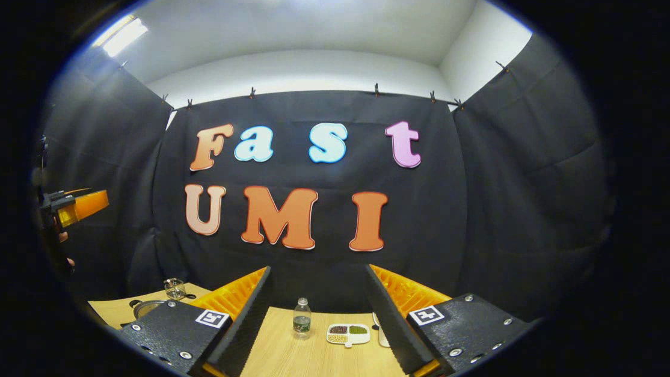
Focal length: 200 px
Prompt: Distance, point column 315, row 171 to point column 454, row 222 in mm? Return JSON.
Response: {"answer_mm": 636}

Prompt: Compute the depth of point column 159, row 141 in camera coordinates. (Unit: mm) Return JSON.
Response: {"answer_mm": 811}

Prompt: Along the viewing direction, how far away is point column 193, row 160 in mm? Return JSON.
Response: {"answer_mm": 814}

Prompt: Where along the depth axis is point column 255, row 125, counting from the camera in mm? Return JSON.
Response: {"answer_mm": 834}

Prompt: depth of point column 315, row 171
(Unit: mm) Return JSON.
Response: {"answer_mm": 784}

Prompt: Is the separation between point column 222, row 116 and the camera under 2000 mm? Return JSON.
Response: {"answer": true}

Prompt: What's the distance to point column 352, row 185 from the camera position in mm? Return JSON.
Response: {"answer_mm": 770}

